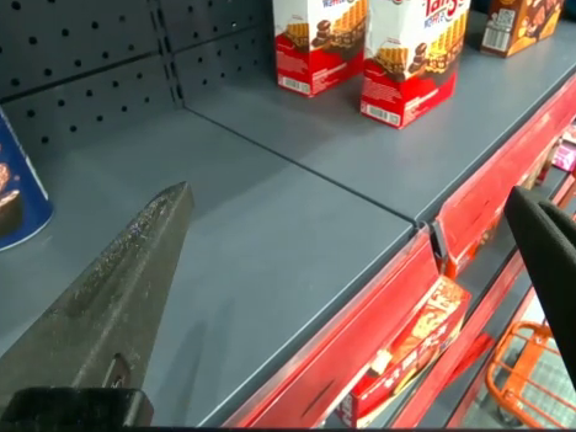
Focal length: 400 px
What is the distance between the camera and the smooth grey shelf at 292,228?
11.9 in
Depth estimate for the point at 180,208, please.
4.5 in
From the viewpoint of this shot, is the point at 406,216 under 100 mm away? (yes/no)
no
